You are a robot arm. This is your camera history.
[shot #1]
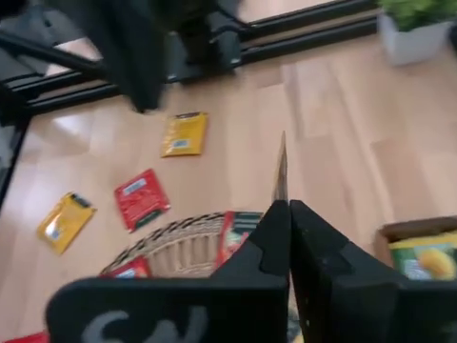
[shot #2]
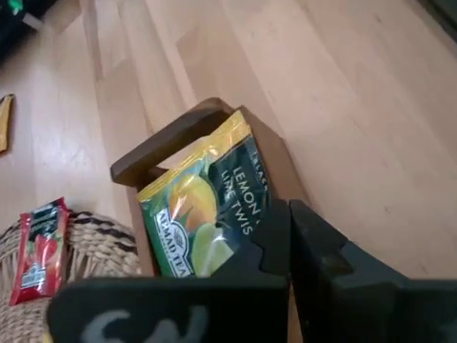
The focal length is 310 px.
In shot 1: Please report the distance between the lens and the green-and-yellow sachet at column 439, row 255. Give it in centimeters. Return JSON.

{"estimate_cm": 25.5}

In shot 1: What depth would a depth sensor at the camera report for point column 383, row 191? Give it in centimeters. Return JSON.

{"estimate_cm": 35.0}

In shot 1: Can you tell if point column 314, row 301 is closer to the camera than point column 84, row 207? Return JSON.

{"estimate": true}

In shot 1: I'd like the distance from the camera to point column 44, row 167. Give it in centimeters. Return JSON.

{"estimate_cm": 53.1}

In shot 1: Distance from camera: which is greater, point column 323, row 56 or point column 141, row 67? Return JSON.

{"estimate": "point column 323, row 56"}

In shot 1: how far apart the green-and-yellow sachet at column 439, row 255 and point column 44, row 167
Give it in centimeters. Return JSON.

{"estimate_cm": 56.5}

